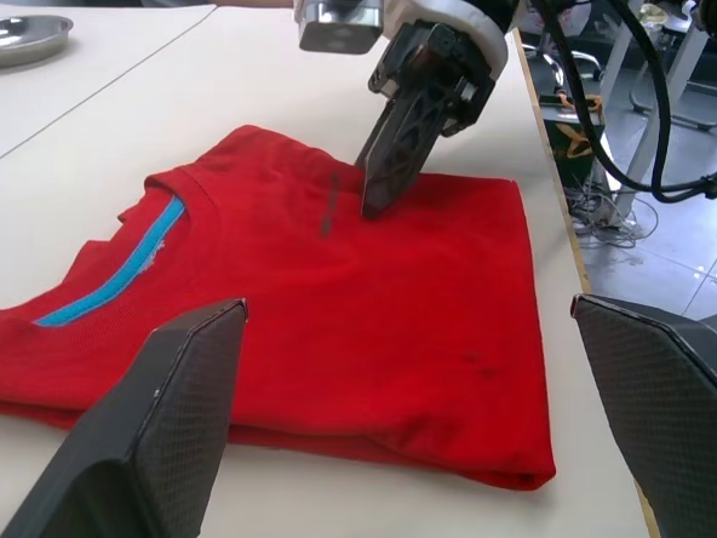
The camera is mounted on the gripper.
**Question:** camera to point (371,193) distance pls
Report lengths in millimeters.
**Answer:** Around 260 mm.

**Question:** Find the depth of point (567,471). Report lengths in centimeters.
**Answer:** 15.9 cm from the camera.

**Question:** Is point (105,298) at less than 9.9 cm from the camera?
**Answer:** no

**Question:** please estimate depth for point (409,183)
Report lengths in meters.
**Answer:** The camera is 0.263 m from point (409,183).

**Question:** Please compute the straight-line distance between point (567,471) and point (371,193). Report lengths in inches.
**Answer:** My estimate is 6.4 in.

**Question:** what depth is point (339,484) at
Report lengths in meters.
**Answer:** The camera is 0.156 m from point (339,484).

